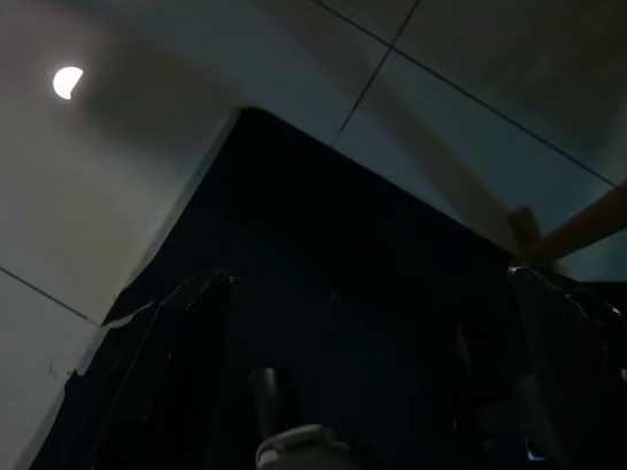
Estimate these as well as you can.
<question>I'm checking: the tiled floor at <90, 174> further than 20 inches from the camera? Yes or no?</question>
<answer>Yes.</answer>
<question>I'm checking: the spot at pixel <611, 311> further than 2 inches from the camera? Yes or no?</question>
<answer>Yes.</answer>
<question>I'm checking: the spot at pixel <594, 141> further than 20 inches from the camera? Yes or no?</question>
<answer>Yes.</answer>
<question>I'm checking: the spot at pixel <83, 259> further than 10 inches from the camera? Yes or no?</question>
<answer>Yes.</answer>
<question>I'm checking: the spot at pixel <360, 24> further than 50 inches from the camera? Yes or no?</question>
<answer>No.</answer>
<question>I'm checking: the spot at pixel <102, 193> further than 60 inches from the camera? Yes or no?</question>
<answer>No.</answer>
